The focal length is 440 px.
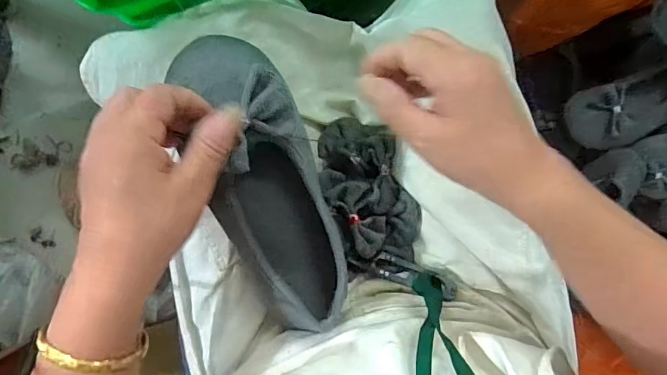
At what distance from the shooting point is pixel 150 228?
0.252m

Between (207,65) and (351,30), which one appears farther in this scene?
(351,30)

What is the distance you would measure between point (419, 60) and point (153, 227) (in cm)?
18.6

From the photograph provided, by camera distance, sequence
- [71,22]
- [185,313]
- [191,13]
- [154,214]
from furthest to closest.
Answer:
[71,22]
[185,313]
[191,13]
[154,214]

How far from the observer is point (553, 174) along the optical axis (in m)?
0.260

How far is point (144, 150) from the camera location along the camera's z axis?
25.4 centimetres

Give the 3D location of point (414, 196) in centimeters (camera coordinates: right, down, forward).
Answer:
(7.4, 0.8, 40.8)

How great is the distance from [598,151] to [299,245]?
0.515 meters

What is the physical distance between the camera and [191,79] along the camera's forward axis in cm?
31.6

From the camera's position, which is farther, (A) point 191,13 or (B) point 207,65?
(A) point 191,13

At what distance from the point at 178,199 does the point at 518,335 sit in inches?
11.12

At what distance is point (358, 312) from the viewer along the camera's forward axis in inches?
14.04

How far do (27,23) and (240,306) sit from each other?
73.4 cm

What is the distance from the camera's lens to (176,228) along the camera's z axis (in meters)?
0.262

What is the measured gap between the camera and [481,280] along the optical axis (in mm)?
385

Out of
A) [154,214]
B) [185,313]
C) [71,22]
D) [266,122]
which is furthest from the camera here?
[71,22]

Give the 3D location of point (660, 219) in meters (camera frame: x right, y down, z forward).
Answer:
(0.481, 0.047, 0.651)

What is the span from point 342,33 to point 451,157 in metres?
0.211

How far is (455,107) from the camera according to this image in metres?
0.264

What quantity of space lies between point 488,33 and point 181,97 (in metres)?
0.276

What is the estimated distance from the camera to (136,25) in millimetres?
374

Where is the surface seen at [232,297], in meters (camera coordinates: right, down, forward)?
(-0.088, 0.095, 0.384)

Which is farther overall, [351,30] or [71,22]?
[71,22]
